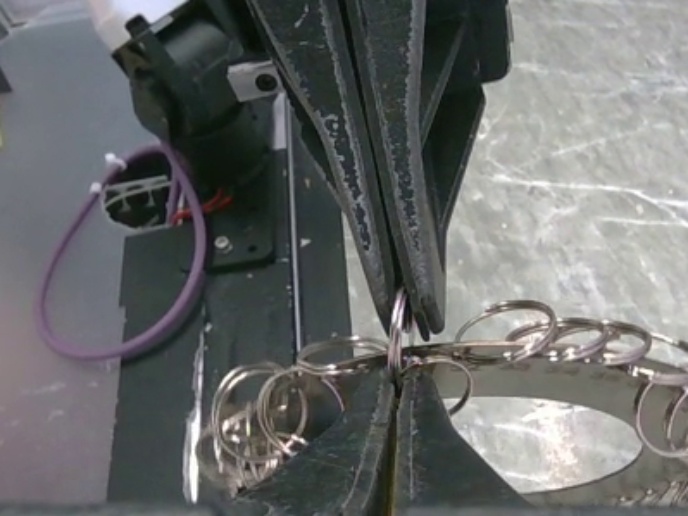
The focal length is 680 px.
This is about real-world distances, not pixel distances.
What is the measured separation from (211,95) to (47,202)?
0.687ft

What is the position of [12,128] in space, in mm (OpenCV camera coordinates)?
(-294, -115, 649)

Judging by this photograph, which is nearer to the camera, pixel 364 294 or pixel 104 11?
pixel 104 11

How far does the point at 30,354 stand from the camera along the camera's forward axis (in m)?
0.493

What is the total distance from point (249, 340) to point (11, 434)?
0.162 m

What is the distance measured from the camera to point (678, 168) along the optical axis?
49.0 cm

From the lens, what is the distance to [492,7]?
171 millimetres

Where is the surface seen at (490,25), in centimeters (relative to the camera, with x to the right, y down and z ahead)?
(3.8, -6.0, 17.4)

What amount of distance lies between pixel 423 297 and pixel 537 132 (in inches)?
17.28

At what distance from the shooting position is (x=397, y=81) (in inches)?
5.20

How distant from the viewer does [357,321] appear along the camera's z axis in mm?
463

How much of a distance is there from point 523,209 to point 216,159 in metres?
0.227

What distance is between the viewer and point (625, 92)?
0.547 m

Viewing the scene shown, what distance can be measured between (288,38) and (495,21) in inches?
2.58

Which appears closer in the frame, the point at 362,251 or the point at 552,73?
the point at 362,251

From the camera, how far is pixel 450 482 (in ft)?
0.266

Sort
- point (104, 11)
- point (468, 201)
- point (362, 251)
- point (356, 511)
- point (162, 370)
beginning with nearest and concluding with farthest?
point (356, 511), point (362, 251), point (104, 11), point (162, 370), point (468, 201)

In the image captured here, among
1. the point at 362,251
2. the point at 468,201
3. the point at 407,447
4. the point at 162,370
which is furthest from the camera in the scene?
the point at 468,201

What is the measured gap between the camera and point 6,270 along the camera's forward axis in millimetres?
546

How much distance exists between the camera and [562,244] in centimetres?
46.8

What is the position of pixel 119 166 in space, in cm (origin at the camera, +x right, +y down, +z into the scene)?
(-18.3, -7.5, 58.9)

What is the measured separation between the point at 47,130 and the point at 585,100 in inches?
18.47

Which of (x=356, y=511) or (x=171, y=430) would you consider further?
(x=171, y=430)
